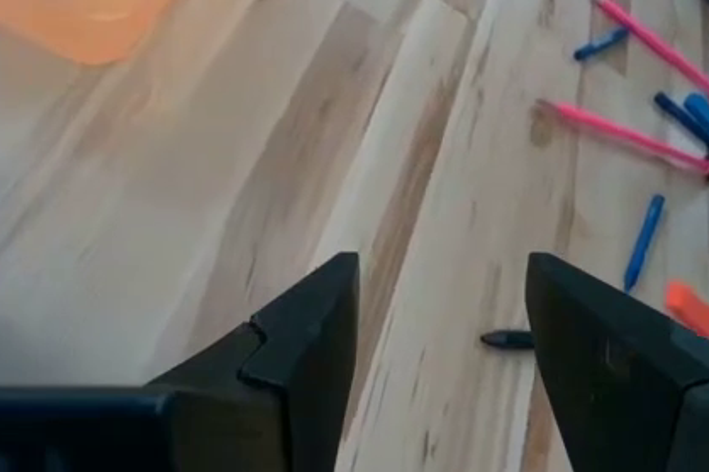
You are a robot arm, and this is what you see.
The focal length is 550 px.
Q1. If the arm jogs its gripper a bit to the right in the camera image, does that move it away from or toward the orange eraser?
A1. toward

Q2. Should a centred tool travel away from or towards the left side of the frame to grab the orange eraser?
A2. away from

